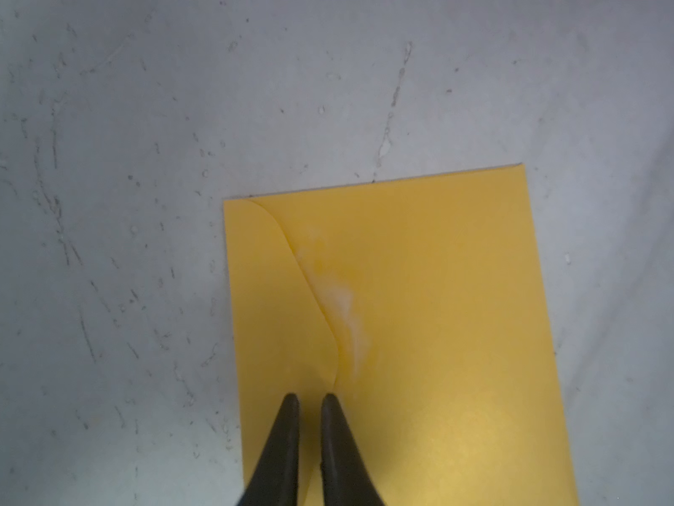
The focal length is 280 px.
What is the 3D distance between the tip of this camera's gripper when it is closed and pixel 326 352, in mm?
18

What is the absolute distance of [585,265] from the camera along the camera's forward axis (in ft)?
0.366

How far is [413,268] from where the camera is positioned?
4.18 inches

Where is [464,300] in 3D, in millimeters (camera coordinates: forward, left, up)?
(108, -46, -16)

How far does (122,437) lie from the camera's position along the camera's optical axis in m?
0.109

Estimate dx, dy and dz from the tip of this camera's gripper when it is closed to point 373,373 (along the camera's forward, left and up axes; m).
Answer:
(0.010, -0.021, 0.008)

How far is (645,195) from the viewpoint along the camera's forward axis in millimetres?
111

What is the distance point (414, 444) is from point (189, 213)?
116mm

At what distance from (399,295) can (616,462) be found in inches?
4.01

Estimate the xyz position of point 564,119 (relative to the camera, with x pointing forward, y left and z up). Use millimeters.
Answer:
(108, -80, 45)

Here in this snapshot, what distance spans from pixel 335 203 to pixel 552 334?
0.304ft

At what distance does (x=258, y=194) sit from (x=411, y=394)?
0.089 metres

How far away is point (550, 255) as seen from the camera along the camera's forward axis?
0.111 meters

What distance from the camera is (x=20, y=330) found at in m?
0.104

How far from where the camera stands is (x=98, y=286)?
0.343 ft

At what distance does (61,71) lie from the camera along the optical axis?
9.8 centimetres

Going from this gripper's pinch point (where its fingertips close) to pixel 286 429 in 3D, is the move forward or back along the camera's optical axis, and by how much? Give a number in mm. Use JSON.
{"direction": "back", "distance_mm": 19}

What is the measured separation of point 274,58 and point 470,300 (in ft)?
0.360

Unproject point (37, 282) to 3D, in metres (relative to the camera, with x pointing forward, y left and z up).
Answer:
(0.103, 0.120, -0.011)

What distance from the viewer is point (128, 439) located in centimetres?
10.9

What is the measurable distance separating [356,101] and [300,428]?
0.114 m

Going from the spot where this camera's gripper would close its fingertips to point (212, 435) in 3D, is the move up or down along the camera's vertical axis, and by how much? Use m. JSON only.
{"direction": "down", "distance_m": 0.019}
